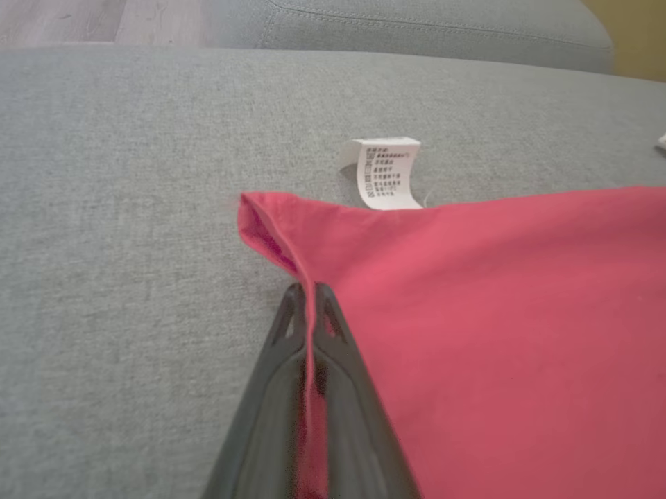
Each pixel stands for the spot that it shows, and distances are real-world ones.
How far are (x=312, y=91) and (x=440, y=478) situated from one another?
188 mm

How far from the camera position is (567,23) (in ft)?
1.530

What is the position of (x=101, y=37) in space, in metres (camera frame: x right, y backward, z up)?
(-0.599, -0.835, 0.555)

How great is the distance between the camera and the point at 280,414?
6.0 cm

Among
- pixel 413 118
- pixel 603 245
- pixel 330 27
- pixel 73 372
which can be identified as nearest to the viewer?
pixel 73 372

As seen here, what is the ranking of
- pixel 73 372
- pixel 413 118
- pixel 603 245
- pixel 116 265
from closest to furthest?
1. pixel 73 372
2. pixel 116 265
3. pixel 603 245
4. pixel 413 118

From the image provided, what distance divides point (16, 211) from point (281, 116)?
122 millimetres

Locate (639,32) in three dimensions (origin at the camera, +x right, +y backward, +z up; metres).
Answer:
(0.457, -0.521, 0.325)

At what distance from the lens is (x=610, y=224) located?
0.488 feet

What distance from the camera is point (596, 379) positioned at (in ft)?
0.377

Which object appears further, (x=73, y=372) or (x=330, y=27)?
(x=330, y=27)

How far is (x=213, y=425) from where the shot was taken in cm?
8.8

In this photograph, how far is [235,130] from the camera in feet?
0.529

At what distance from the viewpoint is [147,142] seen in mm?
148

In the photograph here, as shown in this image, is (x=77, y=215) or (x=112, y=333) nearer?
(x=112, y=333)

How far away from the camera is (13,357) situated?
0.089 m

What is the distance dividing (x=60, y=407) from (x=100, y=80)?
170 mm

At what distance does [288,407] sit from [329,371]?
0.48 inches

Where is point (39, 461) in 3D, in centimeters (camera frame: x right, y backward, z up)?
(-7.5, -7.6, -5.5)

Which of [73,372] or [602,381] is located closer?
[73,372]

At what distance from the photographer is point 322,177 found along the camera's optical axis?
0.150 m

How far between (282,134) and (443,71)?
14.1 cm
